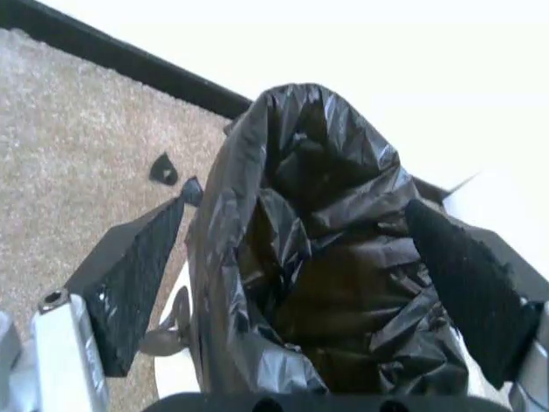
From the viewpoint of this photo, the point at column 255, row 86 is 57 centimeters away.
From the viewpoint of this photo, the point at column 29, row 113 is 39 centimeters away.
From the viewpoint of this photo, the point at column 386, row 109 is 67 centimeters away.
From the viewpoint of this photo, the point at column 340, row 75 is 58 centimeters away.
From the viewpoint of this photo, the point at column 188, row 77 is 53 centimeters away.
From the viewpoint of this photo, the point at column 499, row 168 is 90 centimeters away.
